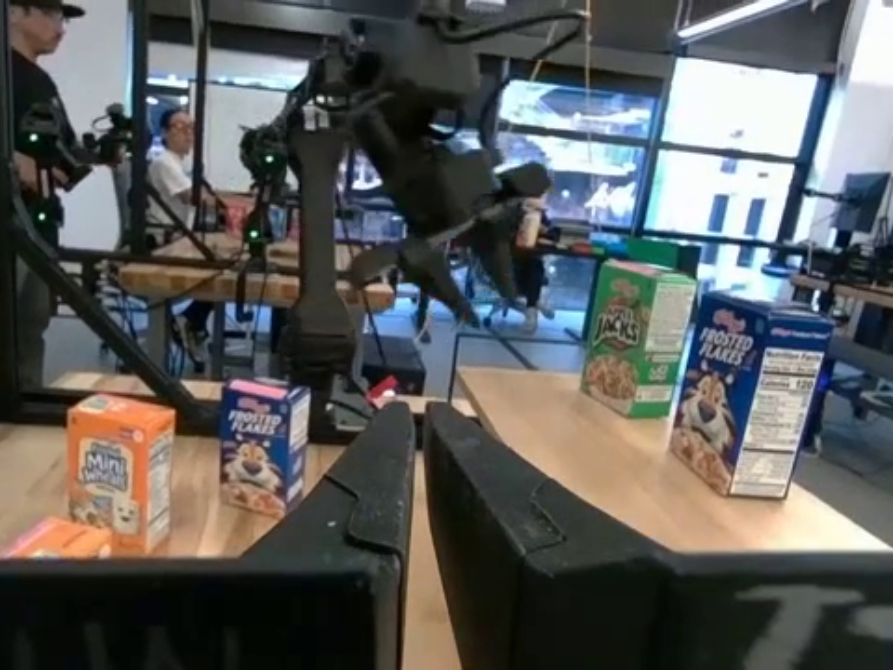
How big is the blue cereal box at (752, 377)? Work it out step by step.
True span ≈ 12.4 cm
Edge pixels: (726, 494), (769, 302)
Apparent span = √((769 - 726)² + (494 - 302)²) = 197 px
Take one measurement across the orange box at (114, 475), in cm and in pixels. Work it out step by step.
True span ≈ 8.1 cm
Edge pixels: (67, 475), (170, 475)
Apparent span = 170 - 67 = 103 px
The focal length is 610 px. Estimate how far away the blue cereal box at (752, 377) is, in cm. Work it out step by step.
Distance from the camera = focal length · true span / apparent span = 610 · 12.4 / 197 = 38.4 cm
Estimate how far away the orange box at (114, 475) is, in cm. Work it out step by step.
Distance from the camera = focal length · true span / apparent span = 610 · 8.1 / 103 = 48.0 cm
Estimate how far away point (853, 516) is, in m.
2.40
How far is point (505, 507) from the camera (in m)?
0.07
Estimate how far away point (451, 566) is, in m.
0.09
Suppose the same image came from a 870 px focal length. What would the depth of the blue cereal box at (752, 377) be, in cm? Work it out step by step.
Distance from the camera = focal length · true span / apparent span = 870 · 12.4 / 197 = 54.8 cm
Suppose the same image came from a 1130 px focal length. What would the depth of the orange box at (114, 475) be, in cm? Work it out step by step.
Distance from the camera = focal length · true span / apparent span = 1130 · 8.1 / 103 = 88.9 cm
